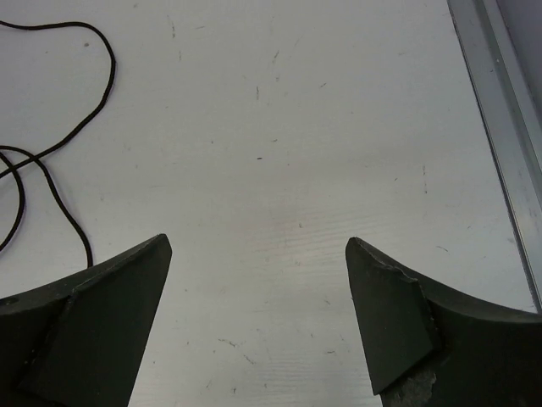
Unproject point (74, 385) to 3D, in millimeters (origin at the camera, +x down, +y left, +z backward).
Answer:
(43, 48, -79)

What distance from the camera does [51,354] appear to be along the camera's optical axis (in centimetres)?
7.0

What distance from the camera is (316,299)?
265mm

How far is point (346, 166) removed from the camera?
28.7cm

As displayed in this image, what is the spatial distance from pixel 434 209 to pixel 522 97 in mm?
132

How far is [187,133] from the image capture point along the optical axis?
1.080 feet

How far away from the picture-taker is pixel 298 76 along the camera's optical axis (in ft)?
1.045

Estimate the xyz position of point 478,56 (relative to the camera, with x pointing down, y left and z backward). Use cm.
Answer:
(-13.7, -18.7, -29.5)

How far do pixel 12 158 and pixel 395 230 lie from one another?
1.353 ft

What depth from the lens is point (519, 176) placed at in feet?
0.856

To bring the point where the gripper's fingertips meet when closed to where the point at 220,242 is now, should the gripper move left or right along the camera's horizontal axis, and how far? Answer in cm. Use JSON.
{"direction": "left", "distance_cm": 3.9}

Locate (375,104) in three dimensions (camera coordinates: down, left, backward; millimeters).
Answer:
(-93, -93, -295)

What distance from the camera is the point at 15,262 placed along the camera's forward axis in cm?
33.5

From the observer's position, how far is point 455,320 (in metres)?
0.064

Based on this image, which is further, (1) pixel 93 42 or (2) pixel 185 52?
(1) pixel 93 42

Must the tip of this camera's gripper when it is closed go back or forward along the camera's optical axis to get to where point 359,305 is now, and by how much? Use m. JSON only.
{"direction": "back", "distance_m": 0.019}

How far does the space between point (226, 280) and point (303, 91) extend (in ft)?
0.614

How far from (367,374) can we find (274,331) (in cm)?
7.6

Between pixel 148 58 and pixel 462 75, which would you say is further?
pixel 148 58

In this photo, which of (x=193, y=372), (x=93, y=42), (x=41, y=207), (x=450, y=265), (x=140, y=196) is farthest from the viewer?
(x=93, y=42)

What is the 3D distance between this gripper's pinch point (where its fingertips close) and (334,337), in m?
0.146

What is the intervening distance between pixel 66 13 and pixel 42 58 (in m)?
0.065

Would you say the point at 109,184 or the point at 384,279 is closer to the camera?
the point at 384,279

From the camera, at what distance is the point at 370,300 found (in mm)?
116

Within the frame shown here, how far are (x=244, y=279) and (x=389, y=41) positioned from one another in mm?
255

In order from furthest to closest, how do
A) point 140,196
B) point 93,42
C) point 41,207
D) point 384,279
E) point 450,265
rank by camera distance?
point 93,42 → point 41,207 → point 140,196 → point 450,265 → point 384,279

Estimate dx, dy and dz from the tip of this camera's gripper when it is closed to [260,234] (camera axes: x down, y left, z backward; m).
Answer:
(0.006, 0.003, -0.139)
